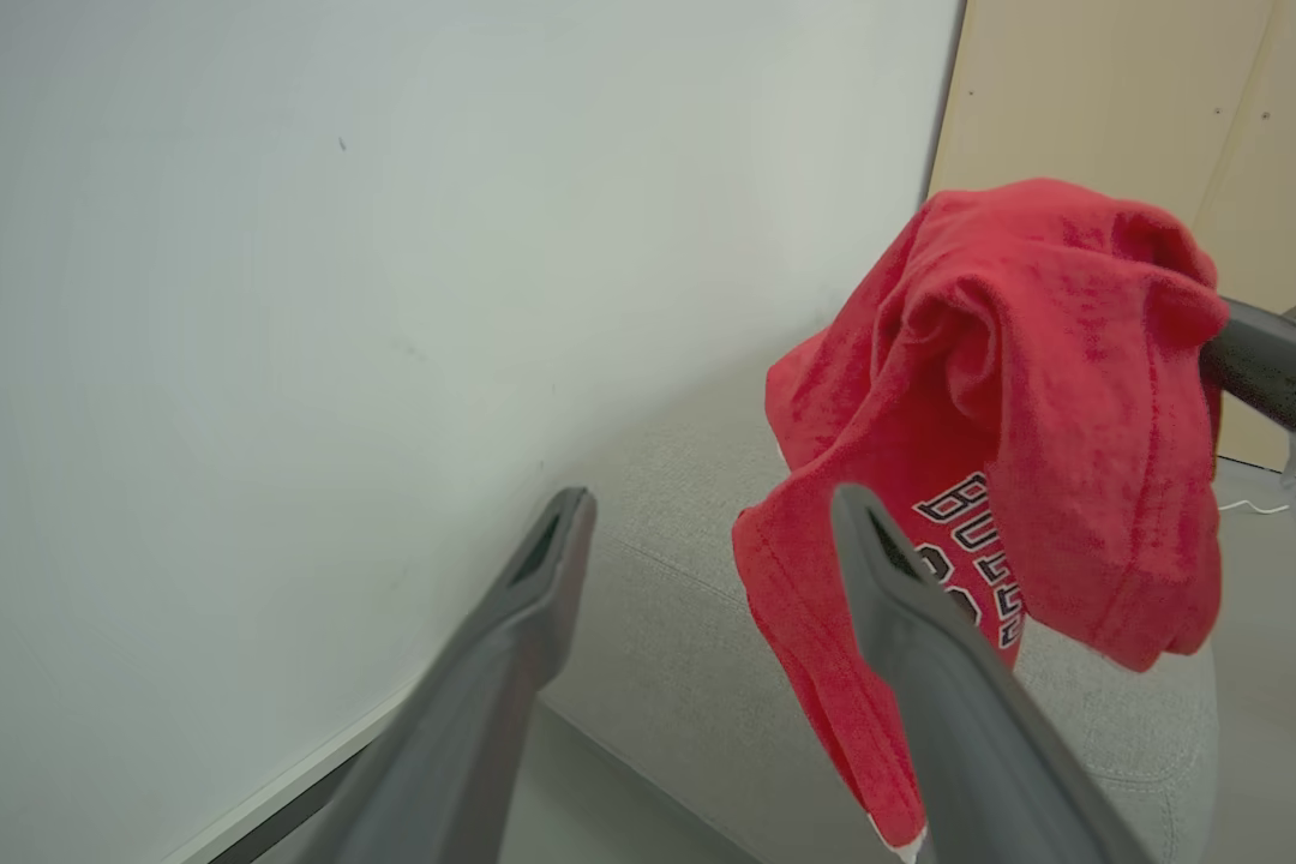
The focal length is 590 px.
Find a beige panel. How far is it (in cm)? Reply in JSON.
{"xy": [1132, 96], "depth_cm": 106.1}
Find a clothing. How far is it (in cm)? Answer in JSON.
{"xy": [1009, 397], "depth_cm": 15.0}
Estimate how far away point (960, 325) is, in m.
0.154
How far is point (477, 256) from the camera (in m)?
0.557
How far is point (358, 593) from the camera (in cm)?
56.5
